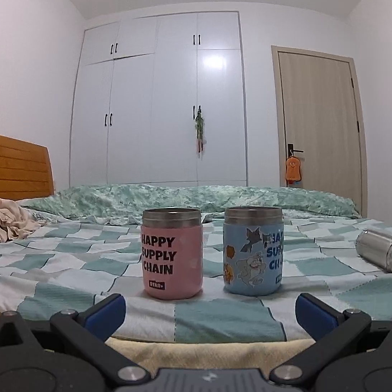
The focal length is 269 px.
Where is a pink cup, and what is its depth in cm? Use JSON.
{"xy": [172, 253], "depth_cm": 32.3}
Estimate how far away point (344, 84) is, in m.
2.245
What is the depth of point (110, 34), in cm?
220.3
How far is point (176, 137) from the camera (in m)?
2.349
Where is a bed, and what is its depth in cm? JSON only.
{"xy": [220, 321], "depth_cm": 25.4}
